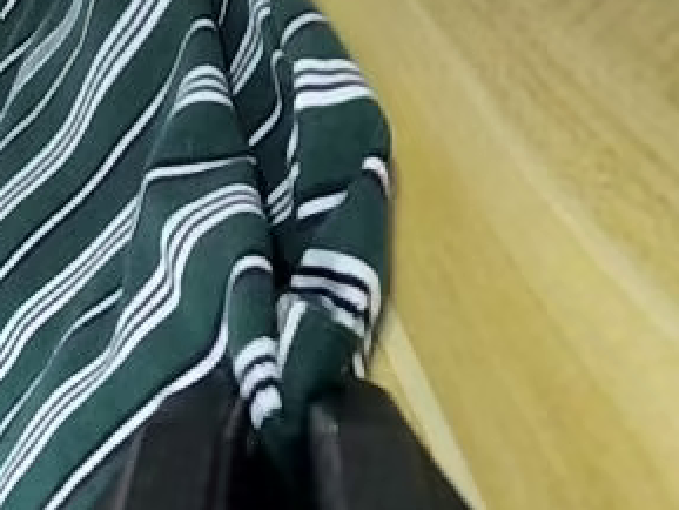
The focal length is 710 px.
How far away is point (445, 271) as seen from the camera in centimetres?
11.3

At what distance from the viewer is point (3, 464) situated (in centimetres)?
13.1

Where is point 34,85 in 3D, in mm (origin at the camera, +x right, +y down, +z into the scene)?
(-85, -47, 192)

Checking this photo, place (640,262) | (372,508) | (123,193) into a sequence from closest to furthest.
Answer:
(372,508) < (640,262) < (123,193)

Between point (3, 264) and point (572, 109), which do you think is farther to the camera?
point (3, 264)

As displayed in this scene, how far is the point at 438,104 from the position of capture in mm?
126

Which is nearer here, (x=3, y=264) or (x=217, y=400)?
(x=217, y=400)

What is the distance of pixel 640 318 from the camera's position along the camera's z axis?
0.093m

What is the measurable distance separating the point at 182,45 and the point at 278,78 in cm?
3.8

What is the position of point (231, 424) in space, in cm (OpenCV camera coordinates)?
(-1.2, 2.0, 8.0)

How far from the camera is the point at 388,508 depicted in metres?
0.067

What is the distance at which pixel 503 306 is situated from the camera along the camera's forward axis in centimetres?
10.5

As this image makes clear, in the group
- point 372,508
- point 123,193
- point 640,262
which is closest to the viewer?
point 372,508

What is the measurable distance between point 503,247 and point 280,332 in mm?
37

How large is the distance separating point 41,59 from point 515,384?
6.48 inches

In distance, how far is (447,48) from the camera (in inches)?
5.16

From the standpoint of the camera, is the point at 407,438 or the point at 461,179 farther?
the point at 461,179

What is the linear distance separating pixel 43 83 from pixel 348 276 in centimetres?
13.0

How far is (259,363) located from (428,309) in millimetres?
33

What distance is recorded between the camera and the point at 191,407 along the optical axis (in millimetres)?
82

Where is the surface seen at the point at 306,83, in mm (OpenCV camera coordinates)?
(-6, -28, 121)

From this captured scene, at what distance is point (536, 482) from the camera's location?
0.092m
